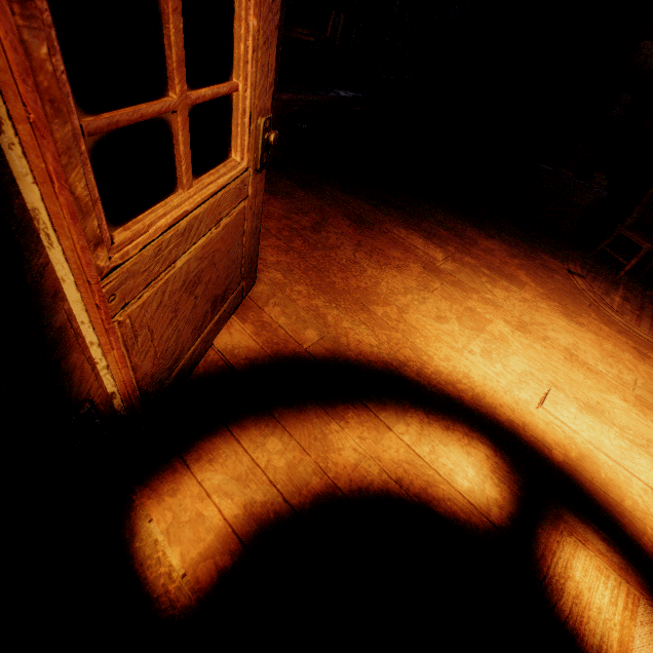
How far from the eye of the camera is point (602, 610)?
1519mm

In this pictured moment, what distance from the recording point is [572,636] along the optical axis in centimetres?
142

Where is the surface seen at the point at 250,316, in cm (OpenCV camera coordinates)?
(-55, -7, 236)

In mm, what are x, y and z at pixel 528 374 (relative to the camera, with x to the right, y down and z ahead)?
(1594, 377, 2595)

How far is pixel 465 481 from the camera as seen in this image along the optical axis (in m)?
1.85

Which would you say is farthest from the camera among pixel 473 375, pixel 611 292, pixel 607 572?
pixel 611 292

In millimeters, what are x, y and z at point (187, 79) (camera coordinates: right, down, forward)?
(-1488, -2642, 3516)

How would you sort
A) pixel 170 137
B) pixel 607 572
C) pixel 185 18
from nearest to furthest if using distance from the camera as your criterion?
pixel 170 137, pixel 607 572, pixel 185 18

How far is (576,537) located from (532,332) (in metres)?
1.76

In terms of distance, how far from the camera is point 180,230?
1.30 metres

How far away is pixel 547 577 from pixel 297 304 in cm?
212

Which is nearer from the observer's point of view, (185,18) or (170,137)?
(170,137)

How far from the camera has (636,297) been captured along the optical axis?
3.97m

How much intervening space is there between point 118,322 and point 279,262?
6.17ft

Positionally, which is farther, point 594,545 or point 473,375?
point 473,375

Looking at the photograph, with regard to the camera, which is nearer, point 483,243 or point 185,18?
point 483,243

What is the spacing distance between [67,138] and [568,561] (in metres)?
2.55

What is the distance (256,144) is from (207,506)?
1.80m

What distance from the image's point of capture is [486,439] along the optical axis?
207cm

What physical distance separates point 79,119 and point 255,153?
1.09 meters

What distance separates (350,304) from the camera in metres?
2.71

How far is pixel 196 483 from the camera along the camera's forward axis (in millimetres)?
1541

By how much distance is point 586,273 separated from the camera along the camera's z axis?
4.13m
